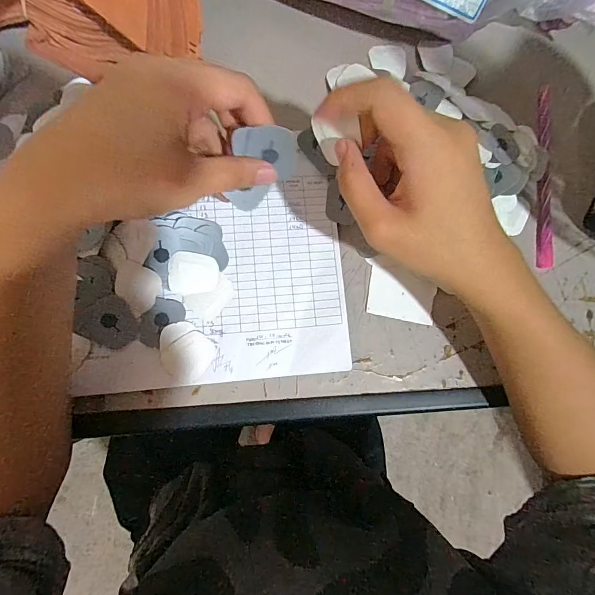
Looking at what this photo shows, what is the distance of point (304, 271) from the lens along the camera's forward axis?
1.010 feet

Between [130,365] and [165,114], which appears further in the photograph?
[130,365]

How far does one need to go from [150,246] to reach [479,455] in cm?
117.5

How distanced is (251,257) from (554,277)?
0.898 feet

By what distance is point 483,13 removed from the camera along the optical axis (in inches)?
11.02

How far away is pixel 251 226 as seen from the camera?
1.019 ft

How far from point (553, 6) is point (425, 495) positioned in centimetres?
113.6

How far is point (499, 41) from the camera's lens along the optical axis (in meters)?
0.357

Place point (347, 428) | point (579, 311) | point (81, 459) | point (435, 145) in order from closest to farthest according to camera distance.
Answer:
1. point (435, 145)
2. point (579, 311)
3. point (347, 428)
4. point (81, 459)

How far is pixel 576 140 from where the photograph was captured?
1.157 feet

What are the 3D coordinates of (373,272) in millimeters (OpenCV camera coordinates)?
(65, -22, 319)

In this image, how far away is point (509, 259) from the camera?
231 mm

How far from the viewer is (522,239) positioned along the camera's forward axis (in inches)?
13.41

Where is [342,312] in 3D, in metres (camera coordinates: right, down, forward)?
(0.037, 0.012, 0.303)

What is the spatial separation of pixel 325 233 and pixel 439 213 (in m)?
0.121

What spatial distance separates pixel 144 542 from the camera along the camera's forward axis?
1.480ft

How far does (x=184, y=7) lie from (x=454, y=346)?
343 mm

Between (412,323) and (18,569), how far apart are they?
1.027ft

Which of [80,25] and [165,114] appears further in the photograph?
[80,25]

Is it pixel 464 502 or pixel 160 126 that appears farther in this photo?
pixel 464 502

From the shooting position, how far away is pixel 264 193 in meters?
0.314

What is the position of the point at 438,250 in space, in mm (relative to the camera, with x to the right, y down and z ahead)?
(83, -28, 218)

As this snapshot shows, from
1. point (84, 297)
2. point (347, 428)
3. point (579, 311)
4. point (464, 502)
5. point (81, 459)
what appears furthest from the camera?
point (464, 502)
